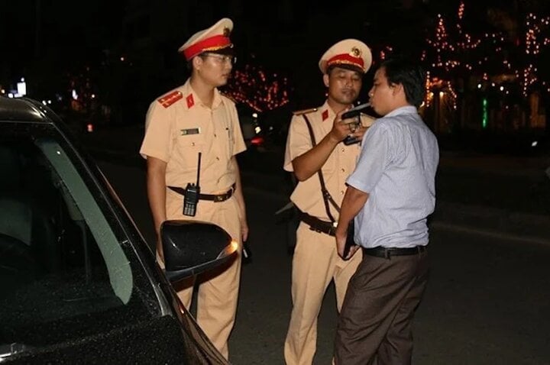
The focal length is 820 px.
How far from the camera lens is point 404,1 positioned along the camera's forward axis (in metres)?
23.9

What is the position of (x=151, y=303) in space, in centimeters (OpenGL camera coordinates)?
(-33, -32, -217)

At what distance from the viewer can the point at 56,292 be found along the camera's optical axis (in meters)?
2.26

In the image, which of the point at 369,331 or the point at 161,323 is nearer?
the point at 161,323

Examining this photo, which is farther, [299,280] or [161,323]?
[299,280]

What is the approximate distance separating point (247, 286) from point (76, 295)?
492cm

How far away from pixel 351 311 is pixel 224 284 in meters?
0.79

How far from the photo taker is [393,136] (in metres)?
3.52

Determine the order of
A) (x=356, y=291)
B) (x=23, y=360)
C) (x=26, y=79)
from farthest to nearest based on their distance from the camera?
(x=26, y=79)
(x=356, y=291)
(x=23, y=360)

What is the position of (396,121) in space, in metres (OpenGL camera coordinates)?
(0.52, 0.27, -3.55)

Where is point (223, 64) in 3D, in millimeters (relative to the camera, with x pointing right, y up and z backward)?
(-261, 597, -4141)

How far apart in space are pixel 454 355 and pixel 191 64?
259 cm

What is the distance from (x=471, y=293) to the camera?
6812mm

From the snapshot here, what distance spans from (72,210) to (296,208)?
1.92 meters

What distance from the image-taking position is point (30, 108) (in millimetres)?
2541

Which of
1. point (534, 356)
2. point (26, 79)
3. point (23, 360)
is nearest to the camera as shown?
point (23, 360)

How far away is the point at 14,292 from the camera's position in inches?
87.4

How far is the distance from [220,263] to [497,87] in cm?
1881

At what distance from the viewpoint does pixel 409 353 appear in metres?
3.95

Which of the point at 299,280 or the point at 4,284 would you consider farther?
the point at 299,280

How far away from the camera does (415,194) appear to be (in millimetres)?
3613

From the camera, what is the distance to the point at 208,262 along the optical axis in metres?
2.54

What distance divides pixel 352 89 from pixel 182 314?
86.9 inches
